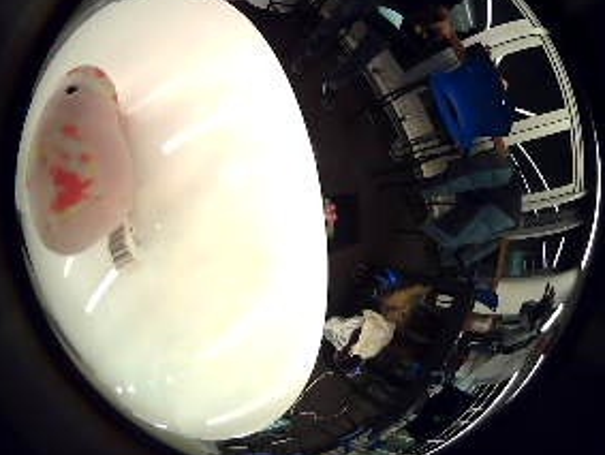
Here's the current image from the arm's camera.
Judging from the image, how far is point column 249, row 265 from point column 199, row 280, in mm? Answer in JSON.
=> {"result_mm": 45}
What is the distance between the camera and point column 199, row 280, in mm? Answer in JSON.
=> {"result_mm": 122}
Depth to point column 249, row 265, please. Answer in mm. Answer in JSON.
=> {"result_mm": 140}
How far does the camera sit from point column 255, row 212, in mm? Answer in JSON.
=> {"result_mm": 139}
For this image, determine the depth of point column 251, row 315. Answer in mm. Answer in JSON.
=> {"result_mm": 144}
